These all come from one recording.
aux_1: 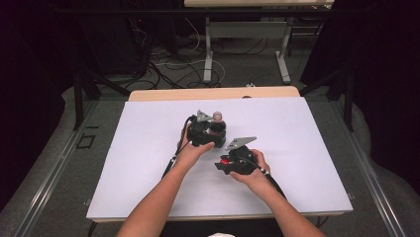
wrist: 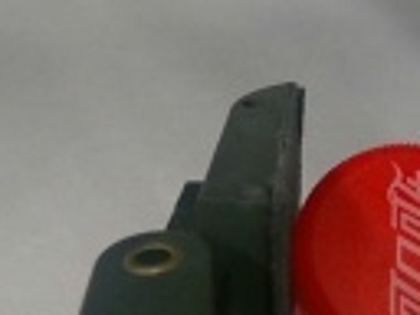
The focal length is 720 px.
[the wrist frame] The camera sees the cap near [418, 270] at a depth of 3 inches.
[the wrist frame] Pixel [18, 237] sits 7 inches from the camera.
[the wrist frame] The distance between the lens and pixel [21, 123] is 7 inches.
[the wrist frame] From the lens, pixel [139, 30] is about 8 inches away.
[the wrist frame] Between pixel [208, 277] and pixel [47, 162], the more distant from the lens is pixel [47, 162].
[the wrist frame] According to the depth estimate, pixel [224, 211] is 3 inches from the camera.
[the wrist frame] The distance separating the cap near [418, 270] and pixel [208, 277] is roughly 1 inch.
